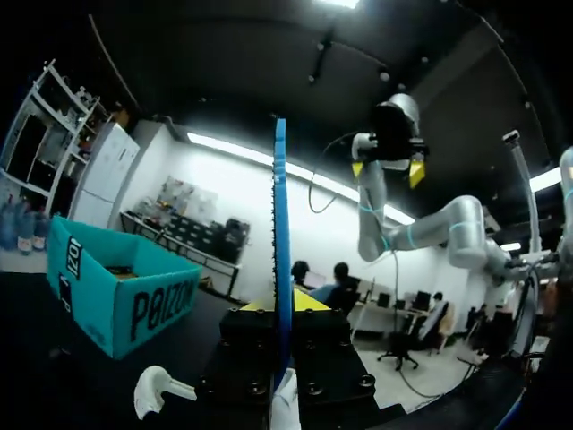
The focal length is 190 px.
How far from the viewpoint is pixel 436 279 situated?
137.90 inches

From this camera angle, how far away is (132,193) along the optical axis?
2506 millimetres

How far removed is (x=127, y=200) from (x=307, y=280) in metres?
3.418

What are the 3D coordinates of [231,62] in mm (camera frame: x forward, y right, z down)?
(1962, -813, -2306)

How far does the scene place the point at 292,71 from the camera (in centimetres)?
196.5

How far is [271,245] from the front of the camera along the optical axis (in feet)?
10.353

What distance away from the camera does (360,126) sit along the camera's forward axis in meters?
2.569

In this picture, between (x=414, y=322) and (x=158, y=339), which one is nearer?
(x=158, y=339)

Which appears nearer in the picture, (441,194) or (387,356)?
(387,356)

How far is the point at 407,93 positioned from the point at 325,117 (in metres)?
1.482

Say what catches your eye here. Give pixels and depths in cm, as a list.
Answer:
- insole [282, 243]: 8.3 cm

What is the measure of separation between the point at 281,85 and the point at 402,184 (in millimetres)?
2962

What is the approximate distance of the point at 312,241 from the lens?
3278mm

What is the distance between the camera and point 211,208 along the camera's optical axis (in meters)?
2.985

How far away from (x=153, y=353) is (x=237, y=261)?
253.4 cm

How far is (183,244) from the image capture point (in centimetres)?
252.0

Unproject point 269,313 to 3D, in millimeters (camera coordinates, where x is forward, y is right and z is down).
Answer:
(81, -8, 44)

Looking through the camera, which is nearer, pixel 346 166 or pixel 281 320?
pixel 281 320
